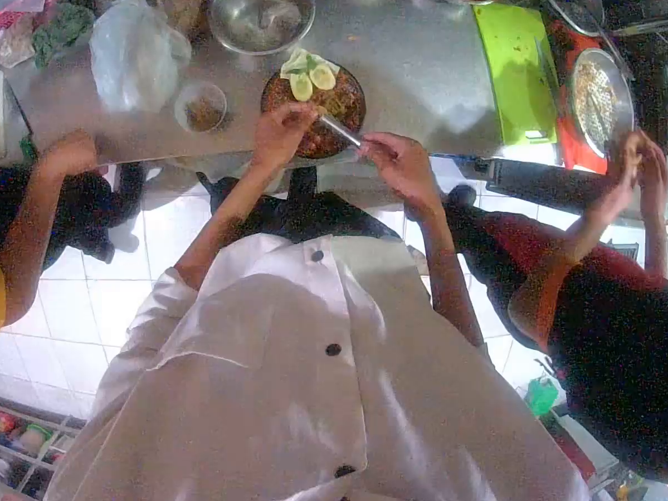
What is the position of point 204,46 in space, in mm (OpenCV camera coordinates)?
(-216, -364, 497)

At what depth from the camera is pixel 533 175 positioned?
93.0 centimetres

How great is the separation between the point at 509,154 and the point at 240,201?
0.585m

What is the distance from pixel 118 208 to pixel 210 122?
105.1cm

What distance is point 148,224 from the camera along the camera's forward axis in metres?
1.397

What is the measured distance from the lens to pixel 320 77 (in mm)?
546

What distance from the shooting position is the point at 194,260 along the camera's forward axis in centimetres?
41.4

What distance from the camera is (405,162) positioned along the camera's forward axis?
17.58 inches

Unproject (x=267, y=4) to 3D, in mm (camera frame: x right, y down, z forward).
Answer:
(-106, -449, 499)

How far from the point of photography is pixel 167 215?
1.391 m

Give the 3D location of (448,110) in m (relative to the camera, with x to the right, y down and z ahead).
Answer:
(0.235, -0.277, 0.621)

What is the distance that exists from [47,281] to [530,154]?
2109 mm

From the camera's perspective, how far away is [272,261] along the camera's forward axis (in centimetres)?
35.8

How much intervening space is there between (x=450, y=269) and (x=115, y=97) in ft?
2.020

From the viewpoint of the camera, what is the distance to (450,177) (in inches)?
58.50

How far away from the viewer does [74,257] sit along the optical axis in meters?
1.375
